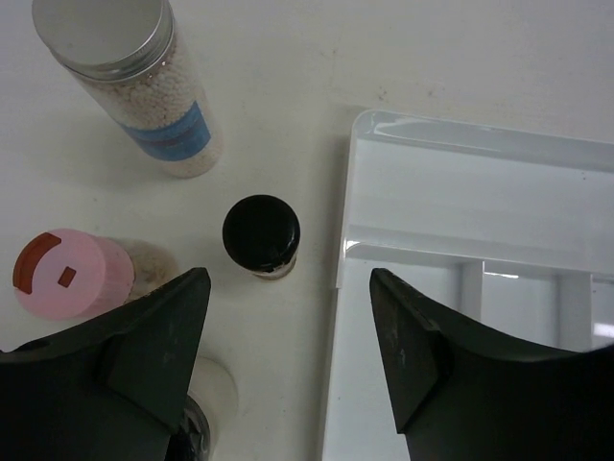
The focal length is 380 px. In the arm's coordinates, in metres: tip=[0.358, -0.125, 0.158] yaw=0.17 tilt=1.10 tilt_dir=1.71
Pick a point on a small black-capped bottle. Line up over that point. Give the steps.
Small black-capped bottle: at (261, 233)
Where the gripper would land: (282, 297)
Error right in the image ~ -0.013 m
Error up in the image ~ 0.027 m
Image right, in the arm's axes = (cos(yaw), sin(yaw)) = (cos(0.17), sin(0.17)) = (0.986, 0.169)
Image up, in the arm's axes = (-sin(yaw), cos(yaw)) = (-0.169, 0.986)
Move = error right * image right + error up * image up = -0.013 * (0.986, 0.169) + 0.027 * (-0.169, 0.986) = (-0.017, 0.024) m
Goal = tip + move = (0.358, -0.125) + (-0.017, 0.024) = (0.341, -0.101) m
Length of the move = sqrt((-0.017)**2 + 0.024**2) = 0.029 m
Lined up already (within 0.02 m)? 0.029 >= 0.02, so no
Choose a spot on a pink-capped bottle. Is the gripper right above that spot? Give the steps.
Pink-capped bottle: at (67, 274)
Where the gripper would land: (282, 297)
Error right in the image ~ -0.109 m
Error up in the image ~ 0.005 m
Image right, in the arm's axes = (cos(yaw), sin(yaw)) = (cos(0.17), sin(0.17)) = (0.986, 0.169)
Image up, in the arm's axes = (-sin(yaw), cos(yaw)) = (-0.169, 0.986)
Move = error right * image right + error up * image up = -0.109 * (0.986, 0.169) + 0.005 * (-0.169, 0.986) = (-0.108, -0.013) m
Goal = tip + move = (0.358, -0.125) + (-0.108, -0.013) = (0.250, -0.138) m
Length of the move = sqrt((-0.108)**2 + (-0.013)**2) = 0.109 m
Lined up (within 0.02 m)? 0.109 >= 0.02, so no
